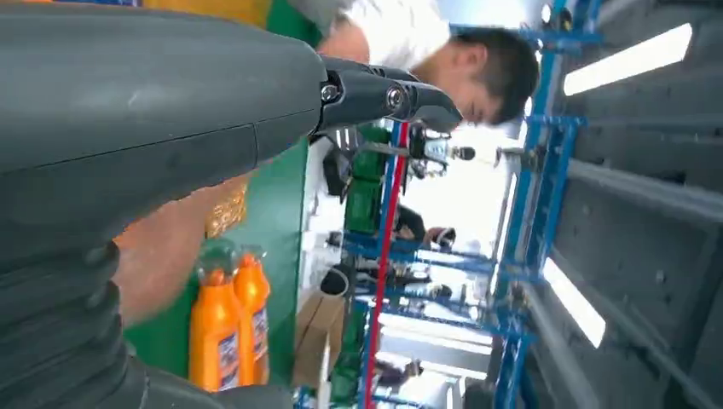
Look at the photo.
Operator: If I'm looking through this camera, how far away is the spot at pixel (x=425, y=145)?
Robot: 4.41 metres.
